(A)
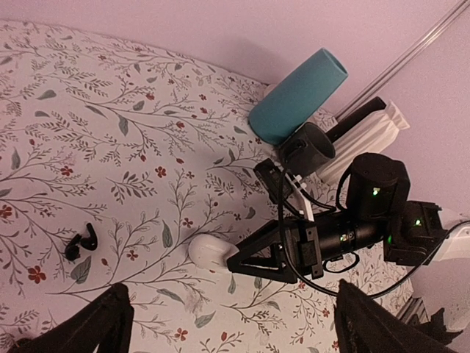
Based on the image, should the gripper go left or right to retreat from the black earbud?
right
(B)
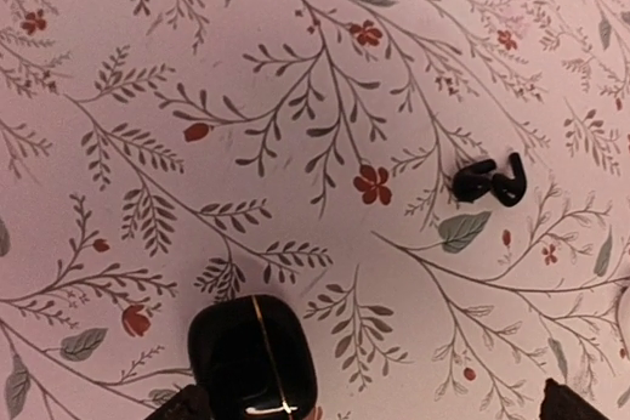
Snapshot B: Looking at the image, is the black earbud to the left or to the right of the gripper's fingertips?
right
